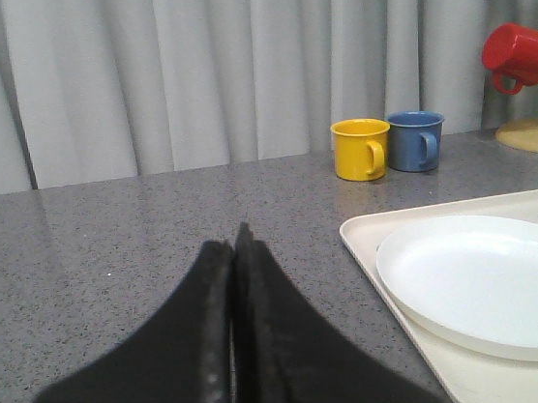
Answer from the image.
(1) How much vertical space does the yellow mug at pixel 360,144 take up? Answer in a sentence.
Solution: In this pose, the height of the yellow mug at pixel 360,144 is 0.07 m.
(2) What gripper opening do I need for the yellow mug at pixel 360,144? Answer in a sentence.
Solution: Measured across, the yellow mug at pixel 360,144 comes to 0.07 m.
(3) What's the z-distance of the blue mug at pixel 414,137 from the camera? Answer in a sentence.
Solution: Along the camera's viewing axis, the blue mug at pixel 414,137 is 0.64 m out.
